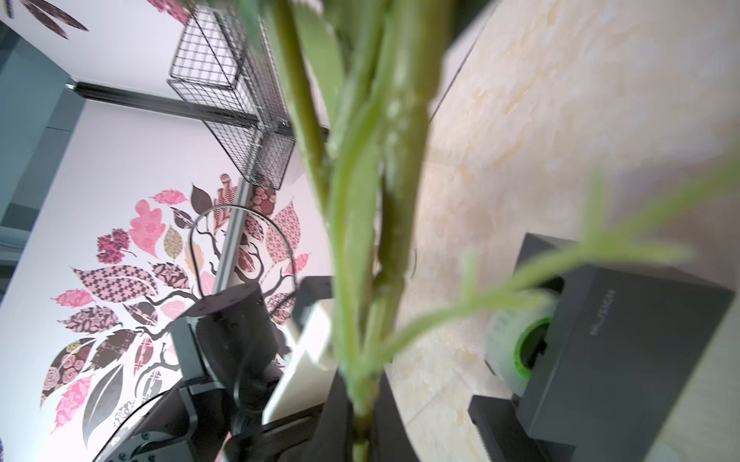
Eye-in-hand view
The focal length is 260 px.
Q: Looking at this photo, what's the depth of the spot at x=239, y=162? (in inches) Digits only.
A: 27.6
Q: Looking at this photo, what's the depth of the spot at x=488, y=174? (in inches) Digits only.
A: 12.1
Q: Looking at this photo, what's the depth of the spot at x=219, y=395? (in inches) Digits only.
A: 8.6
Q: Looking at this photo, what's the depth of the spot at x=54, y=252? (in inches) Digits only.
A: 25.0
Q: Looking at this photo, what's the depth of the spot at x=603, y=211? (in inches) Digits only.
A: 6.2
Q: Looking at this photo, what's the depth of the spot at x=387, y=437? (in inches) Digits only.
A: 2.4
